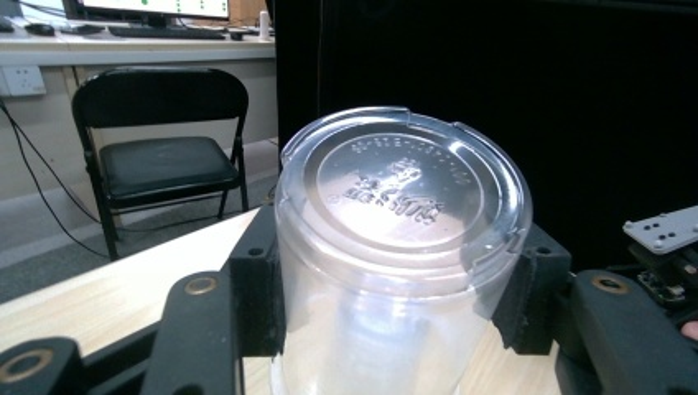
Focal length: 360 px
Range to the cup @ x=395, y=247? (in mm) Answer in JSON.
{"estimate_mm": 66}

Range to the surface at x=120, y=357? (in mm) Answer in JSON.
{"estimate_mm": 63}

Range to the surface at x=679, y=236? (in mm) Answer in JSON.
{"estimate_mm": 305}

